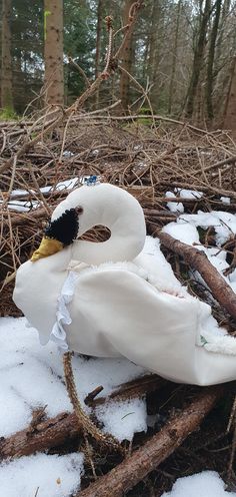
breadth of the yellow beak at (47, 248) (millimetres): 25
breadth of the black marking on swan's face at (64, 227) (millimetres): 37
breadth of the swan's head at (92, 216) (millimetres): 144
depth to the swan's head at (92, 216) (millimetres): 842
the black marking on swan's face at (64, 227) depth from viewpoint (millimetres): 814
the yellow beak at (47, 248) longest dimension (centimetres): 5
